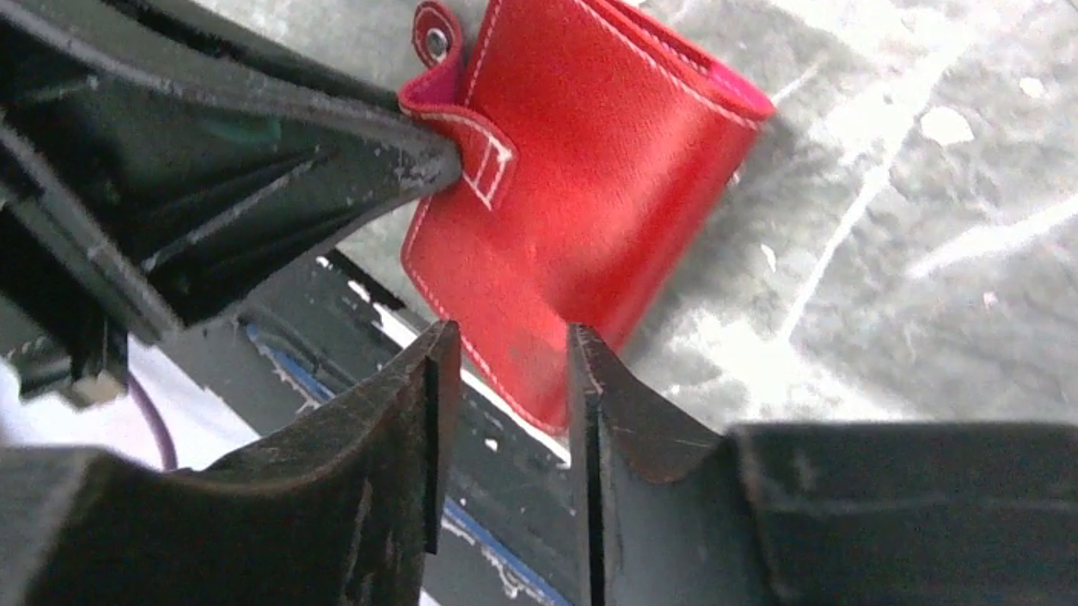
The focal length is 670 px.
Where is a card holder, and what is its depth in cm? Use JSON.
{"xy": [600, 121], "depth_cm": 14.6}
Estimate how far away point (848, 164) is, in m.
0.146
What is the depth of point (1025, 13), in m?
0.122
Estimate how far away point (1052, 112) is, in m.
0.124
